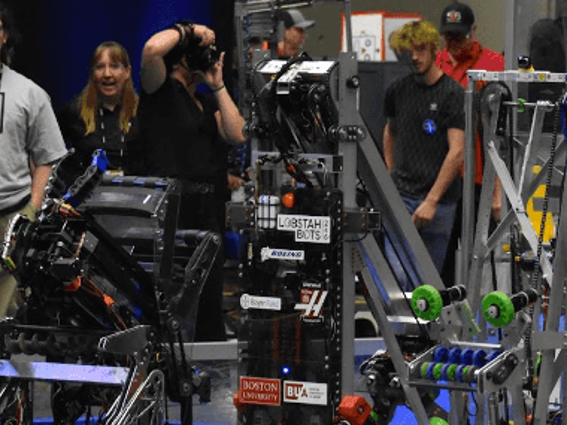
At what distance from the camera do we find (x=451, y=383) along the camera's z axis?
728cm

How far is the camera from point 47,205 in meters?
8.31

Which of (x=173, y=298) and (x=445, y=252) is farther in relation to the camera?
(x=445, y=252)

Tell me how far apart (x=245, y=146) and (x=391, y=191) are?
19.2ft

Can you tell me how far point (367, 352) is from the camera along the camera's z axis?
9376 millimetres

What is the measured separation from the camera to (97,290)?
8260 mm

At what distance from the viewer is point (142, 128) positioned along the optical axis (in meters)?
10.4

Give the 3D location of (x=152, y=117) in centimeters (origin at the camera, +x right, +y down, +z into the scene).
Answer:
(-62, -45, 1037)

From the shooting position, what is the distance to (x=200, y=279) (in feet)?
28.4

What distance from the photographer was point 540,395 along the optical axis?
7.24 metres

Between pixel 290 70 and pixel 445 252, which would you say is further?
pixel 445 252

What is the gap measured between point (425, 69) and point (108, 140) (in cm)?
206

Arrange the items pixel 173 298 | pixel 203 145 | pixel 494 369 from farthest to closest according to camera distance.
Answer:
pixel 203 145
pixel 173 298
pixel 494 369

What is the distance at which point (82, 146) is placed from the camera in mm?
11236

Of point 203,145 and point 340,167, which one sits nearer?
point 340,167

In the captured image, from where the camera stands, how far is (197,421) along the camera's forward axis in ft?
32.1

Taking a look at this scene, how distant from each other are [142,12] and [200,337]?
7.70ft

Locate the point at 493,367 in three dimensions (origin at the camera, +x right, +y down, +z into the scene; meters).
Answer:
(0.69, 0.51, 7.17)

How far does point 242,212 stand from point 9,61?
4.38 meters

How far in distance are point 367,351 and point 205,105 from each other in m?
1.79

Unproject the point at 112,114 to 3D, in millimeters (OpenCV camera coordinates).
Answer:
(-880, -507, 11269)

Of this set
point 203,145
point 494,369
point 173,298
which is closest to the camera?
point 494,369

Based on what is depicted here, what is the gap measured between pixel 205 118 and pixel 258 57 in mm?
2544
